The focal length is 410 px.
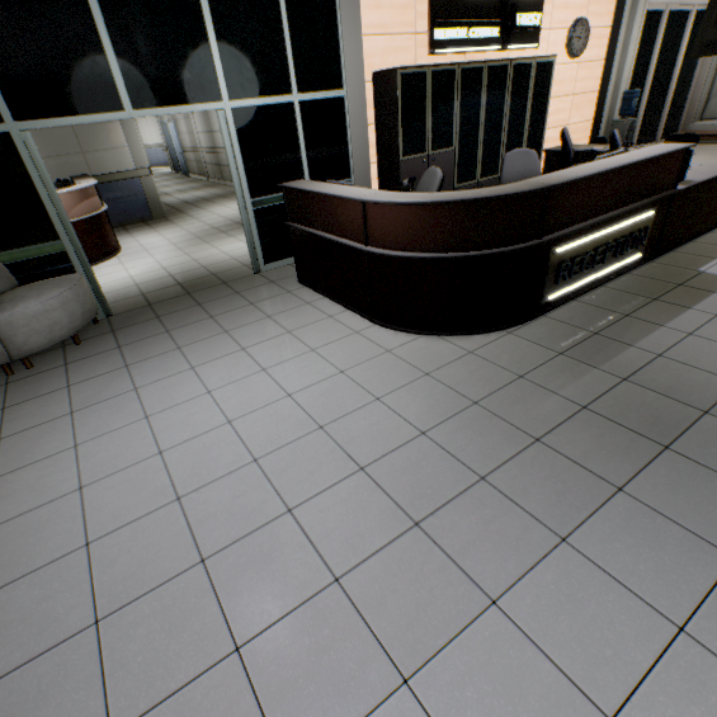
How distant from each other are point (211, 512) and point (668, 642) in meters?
2.18

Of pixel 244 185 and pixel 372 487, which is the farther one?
pixel 244 185

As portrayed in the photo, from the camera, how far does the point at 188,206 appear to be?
11.3 meters

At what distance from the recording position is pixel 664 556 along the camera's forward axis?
6.15 feet

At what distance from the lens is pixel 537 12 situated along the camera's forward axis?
6.85 metres

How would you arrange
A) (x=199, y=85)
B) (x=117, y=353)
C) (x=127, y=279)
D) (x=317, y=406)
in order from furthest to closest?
(x=127, y=279), (x=199, y=85), (x=117, y=353), (x=317, y=406)

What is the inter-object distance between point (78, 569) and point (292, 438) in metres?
1.36

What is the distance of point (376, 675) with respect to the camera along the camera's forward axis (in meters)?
1.55

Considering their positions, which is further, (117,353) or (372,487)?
(117,353)

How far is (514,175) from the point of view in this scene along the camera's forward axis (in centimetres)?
531

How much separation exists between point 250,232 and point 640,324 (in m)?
4.63

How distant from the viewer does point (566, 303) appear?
415 cm

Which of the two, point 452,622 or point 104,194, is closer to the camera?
point 452,622

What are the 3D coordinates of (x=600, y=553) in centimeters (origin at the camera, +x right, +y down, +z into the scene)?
(113, 92, 191)

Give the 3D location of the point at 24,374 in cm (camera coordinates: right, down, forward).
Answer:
(-326, 17, 387)

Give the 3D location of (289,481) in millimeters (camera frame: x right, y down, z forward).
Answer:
(-420, 754, 2435)

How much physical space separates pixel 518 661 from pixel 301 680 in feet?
2.79

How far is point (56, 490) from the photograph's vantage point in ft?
8.28

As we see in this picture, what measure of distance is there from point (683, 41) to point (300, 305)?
11.7m

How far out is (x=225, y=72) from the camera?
4724 mm

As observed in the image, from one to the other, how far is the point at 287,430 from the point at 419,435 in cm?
92

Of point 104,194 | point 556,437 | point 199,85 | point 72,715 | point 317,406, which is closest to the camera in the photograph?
point 72,715

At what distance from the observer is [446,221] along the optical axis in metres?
3.27
